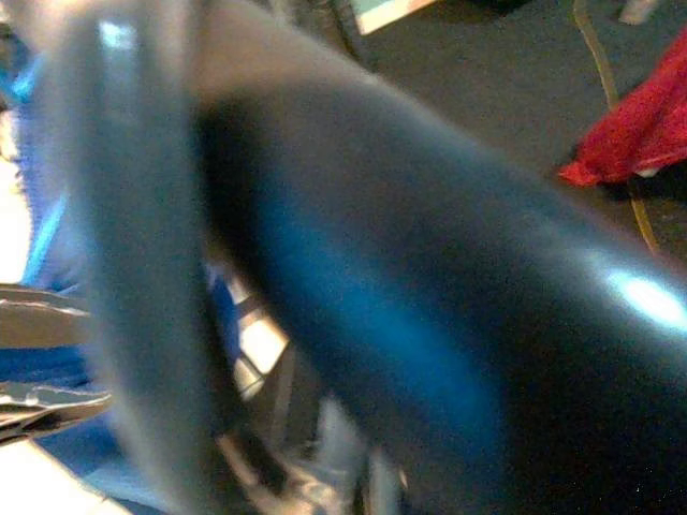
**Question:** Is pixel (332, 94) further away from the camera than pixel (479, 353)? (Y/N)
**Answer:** Y

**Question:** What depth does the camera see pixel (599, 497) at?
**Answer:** Approx. 0.063 m

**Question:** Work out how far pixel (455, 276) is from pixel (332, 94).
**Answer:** Approx. 0.044 m

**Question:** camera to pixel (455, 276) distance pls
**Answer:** Approx. 0.068 m

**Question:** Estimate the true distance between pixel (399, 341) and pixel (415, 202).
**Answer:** Approx. 0.023 m

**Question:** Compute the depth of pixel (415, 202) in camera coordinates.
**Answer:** Approx. 0.073 m

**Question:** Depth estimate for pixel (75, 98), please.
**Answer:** Approx. 0.070 m

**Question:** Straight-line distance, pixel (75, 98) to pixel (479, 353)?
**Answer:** Approx. 0.075 m

